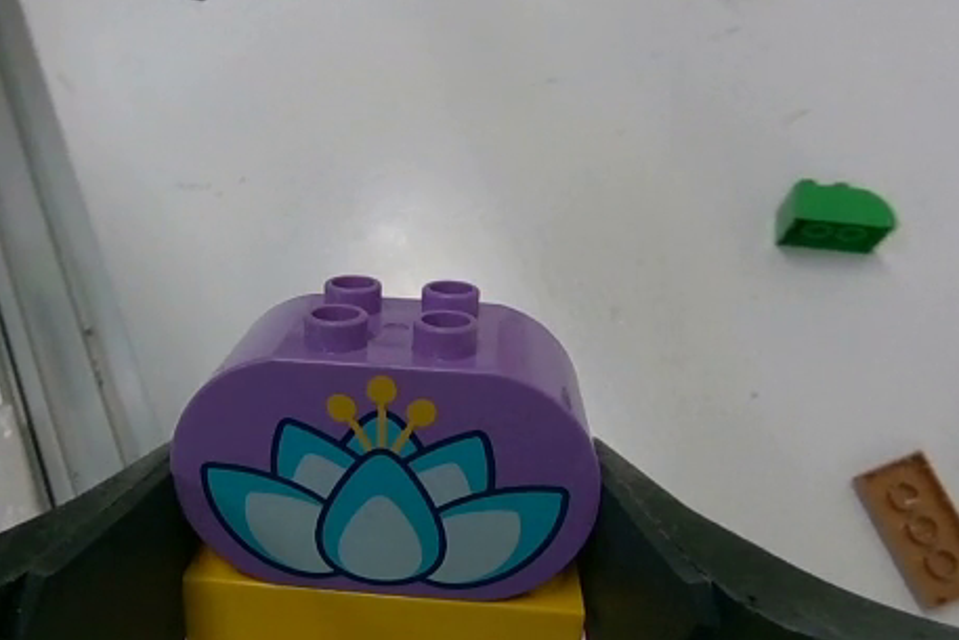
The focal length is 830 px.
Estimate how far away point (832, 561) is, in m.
0.374
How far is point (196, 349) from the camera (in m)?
0.436
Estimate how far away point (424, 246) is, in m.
0.441
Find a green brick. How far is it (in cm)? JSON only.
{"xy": [823, 217], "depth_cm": 39.3}
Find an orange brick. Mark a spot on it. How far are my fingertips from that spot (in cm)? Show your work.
Where the fingertips would meet: pixel (386, 454), depth ≈ 14.9 cm
Orange brick: pixel (920, 527), depth ≈ 36.8 cm
Ahead = object depth - fingertip depth = 36.8 - 14.9 = 21.9 cm
Right of the fingertips ≈ 23.2 cm
Down from the fingertips ≈ 6.2 cm
Total distance = √(ahead² + right² + down²) = √(21.9² + 23.2² + 6.2²) = 32.5 cm
